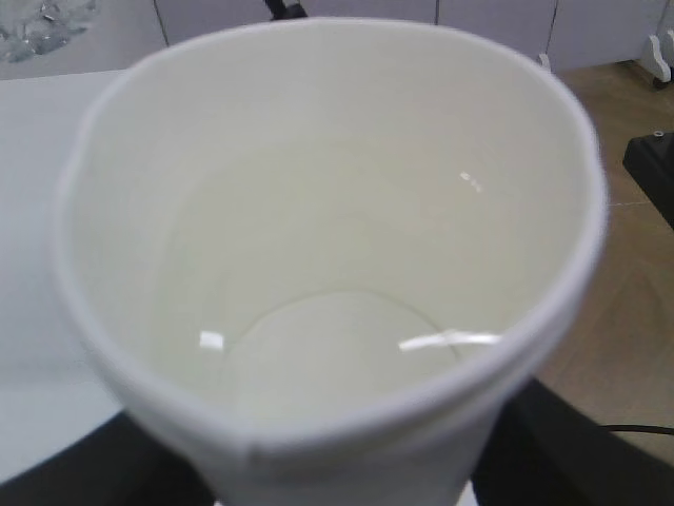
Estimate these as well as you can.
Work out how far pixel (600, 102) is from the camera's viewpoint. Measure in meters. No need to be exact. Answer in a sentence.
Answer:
Pixel (600, 102) is at a depth of 1.84 m.
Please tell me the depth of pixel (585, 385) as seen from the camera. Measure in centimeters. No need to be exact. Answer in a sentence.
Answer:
In this image, the depth of pixel (585, 385) is roughly 109 cm.
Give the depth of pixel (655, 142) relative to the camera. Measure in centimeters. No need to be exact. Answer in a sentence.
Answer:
Pixel (655, 142) sits 39 cm from the camera.
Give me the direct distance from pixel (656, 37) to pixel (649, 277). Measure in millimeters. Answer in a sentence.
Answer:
Taking depth into account, pixel (656, 37) and pixel (649, 277) are 1117 mm apart.
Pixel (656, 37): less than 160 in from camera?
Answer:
Yes.
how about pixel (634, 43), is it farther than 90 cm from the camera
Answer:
Yes.
